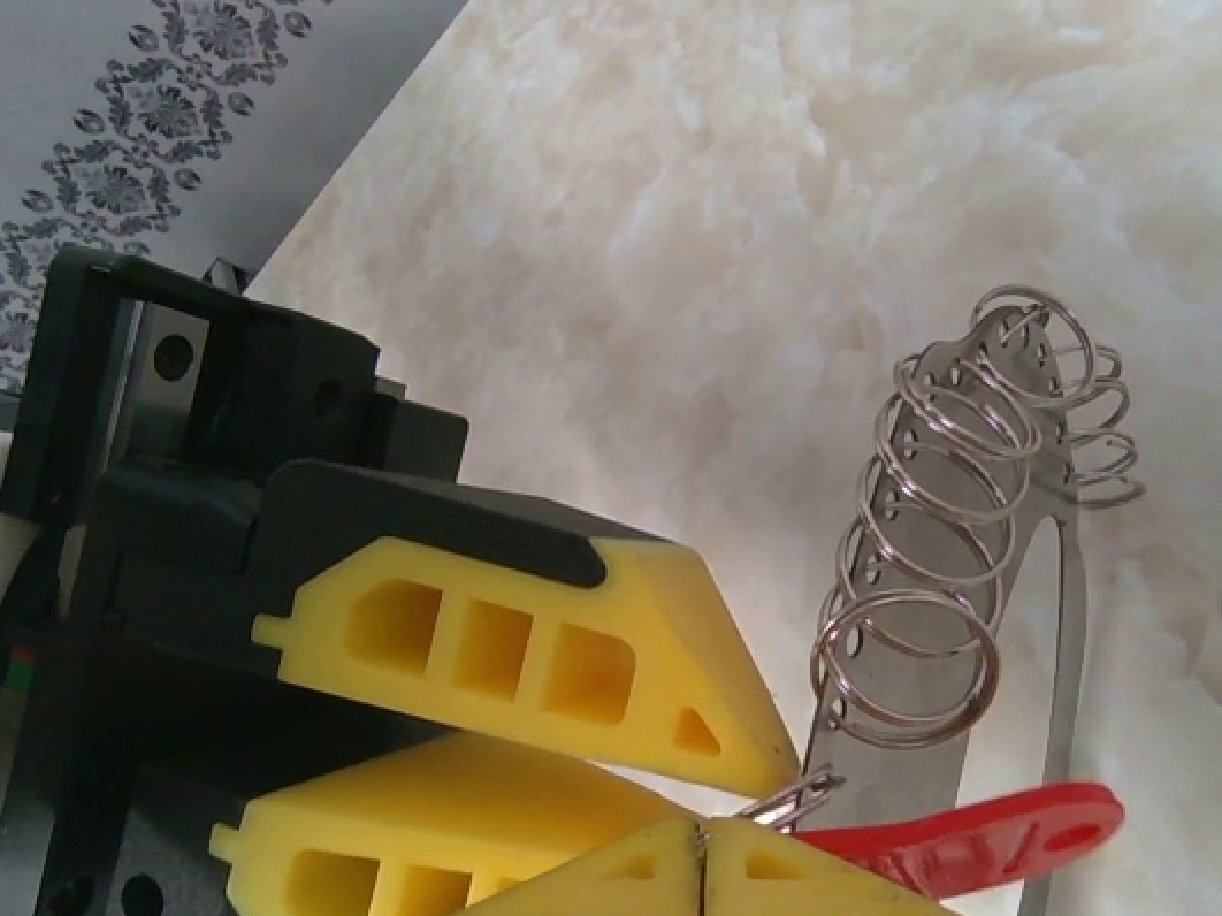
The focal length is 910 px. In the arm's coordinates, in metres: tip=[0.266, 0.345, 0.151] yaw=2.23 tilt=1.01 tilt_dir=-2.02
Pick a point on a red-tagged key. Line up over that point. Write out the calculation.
Red-tagged key: at (953, 852)
Where the gripper would land: (1071, 893)
Error right in the image ≈ 0.012 m (measured in the arm's xy plane; from this camera angle, the point appears left of the landing spot)
Error up in the image ≈ 0.004 m
Image right, in the arm's axes = (cos(yaw), sin(yaw)) = (cos(2.23), sin(2.23)) = (-0.612, 0.790)
Image up, in the arm's axes = (-sin(yaw), cos(yaw)) = (-0.790, -0.612)
Move = error right × image right + error up × image up = 0.012 × (-0.612, 0.790) + 0.004 × (-0.790, -0.612) = (-0.011, 0.007) m
New position = tip + move = (0.266, 0.345) + (-0.011, 0.007) = (0.255, 0.352) m
Distance to move = √((-0.011)² + 0.007²) = 0.013 m
Lined up to begin with (within 0.02 m)? 0.013 < 0.02, so yes
